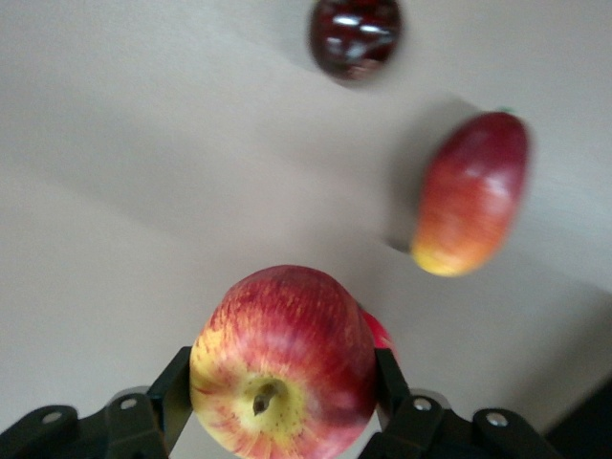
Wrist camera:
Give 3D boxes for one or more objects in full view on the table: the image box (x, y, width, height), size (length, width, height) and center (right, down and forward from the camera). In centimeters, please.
bright red fruit: [411, 112, 119, 164], [11.3, 5.8, 5.9], [11.1, -2.5, 26.5] cm

